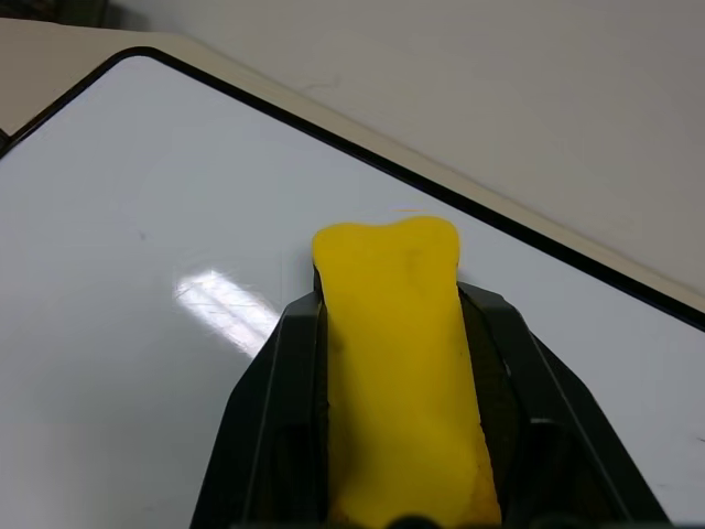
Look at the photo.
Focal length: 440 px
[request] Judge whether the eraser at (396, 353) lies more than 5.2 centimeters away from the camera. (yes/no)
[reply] Yes.
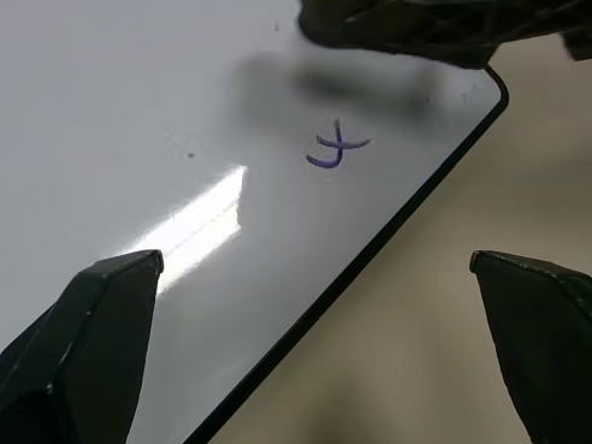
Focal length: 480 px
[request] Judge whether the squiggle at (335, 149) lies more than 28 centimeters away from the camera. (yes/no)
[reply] No.
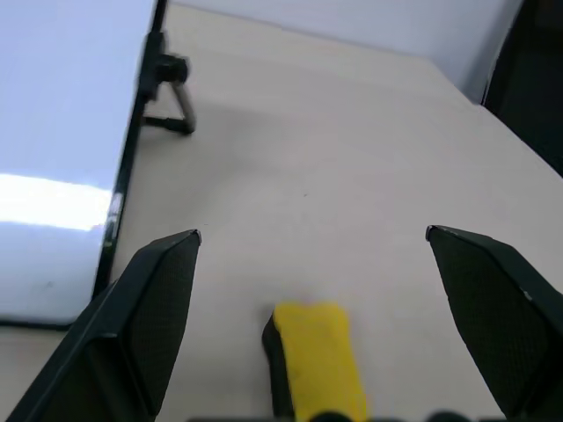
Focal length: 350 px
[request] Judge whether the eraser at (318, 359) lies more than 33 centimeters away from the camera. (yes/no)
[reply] No.
